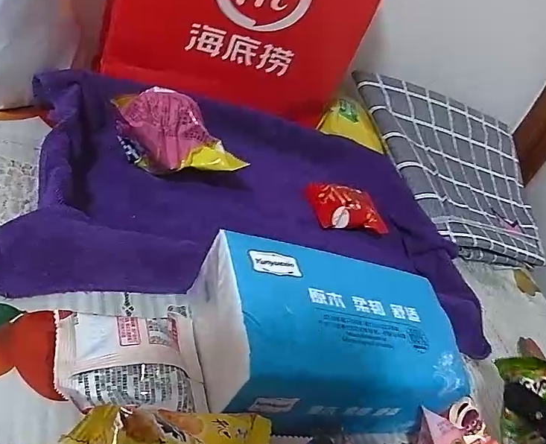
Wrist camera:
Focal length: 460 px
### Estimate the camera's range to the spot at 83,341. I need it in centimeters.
19.8 cm

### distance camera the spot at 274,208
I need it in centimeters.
37.1 cm

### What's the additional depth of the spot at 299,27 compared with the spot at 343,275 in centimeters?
14.0 cm

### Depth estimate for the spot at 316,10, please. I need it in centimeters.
38.1 cm

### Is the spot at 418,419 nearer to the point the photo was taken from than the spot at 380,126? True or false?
true

